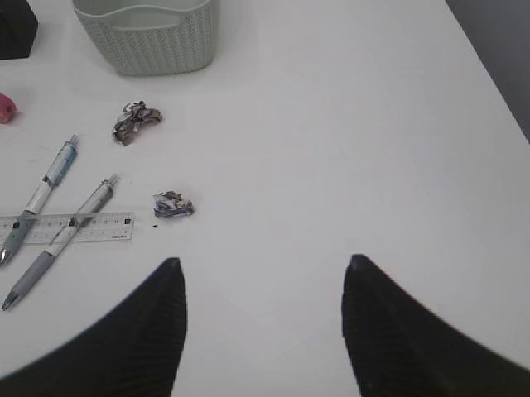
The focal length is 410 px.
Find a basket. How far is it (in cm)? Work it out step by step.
Position in the image: (146, 37)
Opposite edges: (90, 37), (213, 37)
Span in the image = 213 - 90 = 123 px
True span: about 12.8 cm
Depth = focal length * true span / span in the image = 410 * 12.8 / 123 = 42.7 cm
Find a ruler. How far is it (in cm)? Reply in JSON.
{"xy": [105, 227], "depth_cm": 37.7}
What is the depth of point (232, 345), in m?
0.329
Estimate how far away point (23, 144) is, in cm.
43.4
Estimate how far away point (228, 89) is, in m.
0.476
